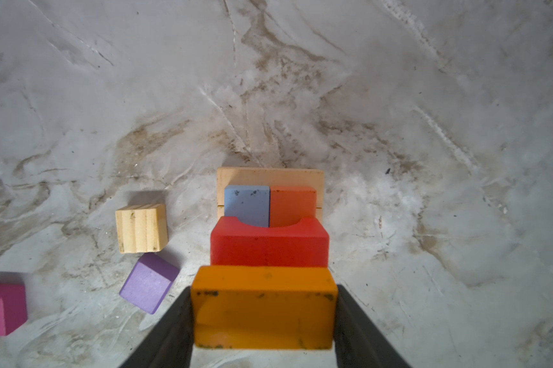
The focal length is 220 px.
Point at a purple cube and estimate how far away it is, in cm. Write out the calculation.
Position in the image: (152, 276)
Edges: (131, 271), (166, 292)
Apparent size = √((166 - 131)² + (292 - 271)²) = 41 px
Real size ≈ 2.9 cm
Distance = focal length × real size / apparent size = 220 × 2.9 / 41 = 15.6 cm
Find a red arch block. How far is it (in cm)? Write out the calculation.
Position in the image: (295, 245)
Edges: (210, 240), (329, 242)
Apparent size = √((329 - 210)² + (242 - 240)²) = 119 px
Real size ≈ 5.9 cm
Distance = focal length × real size / apparent size = 220 × 5.9 / 119 = 10.9 cm
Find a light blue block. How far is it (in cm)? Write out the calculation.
Position in the image: (246, 199)
Edges: (224, 205), (269, 206)
Apparent size = √((269 - 224)² + (206 - 205)²) = 45 px
Real size ≈ 2.9 cm
Distance = focal length × real size / apparent size = 220 × 2.9 / 45 = 14.2 cm
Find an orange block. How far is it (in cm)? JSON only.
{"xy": [259, 307], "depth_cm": 8.4}
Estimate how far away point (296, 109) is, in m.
0.16
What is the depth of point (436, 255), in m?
0.17
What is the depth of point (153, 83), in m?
0.16
